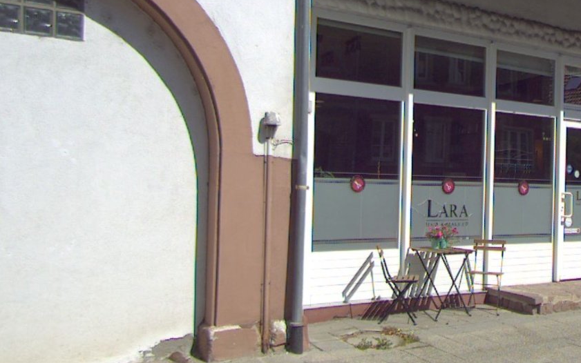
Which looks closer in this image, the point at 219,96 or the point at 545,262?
the point at 219,96

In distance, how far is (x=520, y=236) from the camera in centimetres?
836

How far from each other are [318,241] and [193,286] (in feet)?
5.79

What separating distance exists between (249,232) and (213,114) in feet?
3.20

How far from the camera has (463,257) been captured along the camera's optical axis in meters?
8.03

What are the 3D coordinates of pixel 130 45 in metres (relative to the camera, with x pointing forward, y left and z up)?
(5.72, 1.22, 1.02)

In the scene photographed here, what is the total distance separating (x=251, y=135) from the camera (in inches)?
231

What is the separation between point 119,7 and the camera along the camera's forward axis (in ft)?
18.6

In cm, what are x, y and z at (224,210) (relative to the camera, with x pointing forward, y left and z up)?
(579, 51, -23)

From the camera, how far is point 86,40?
219 inches

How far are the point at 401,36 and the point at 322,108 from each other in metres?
11.1

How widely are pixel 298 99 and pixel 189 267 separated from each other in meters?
1.62

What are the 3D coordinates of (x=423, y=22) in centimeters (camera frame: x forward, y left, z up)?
(771, -152, 176)

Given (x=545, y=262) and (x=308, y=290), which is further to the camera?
(x=545, y=262)

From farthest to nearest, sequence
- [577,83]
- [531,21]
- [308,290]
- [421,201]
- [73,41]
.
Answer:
[577,83]
[531,21]
[421,201]
[308,290]
[73,41]

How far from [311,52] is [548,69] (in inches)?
137

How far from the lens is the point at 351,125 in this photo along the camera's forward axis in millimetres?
18634

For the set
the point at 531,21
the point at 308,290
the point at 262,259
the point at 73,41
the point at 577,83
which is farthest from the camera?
the point at 577,83

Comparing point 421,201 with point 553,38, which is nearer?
point 421,201

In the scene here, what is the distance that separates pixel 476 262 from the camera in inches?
320

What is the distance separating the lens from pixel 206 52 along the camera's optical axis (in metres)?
5.69

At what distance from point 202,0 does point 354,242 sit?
3.04 m

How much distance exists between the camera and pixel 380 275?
7.56 meters
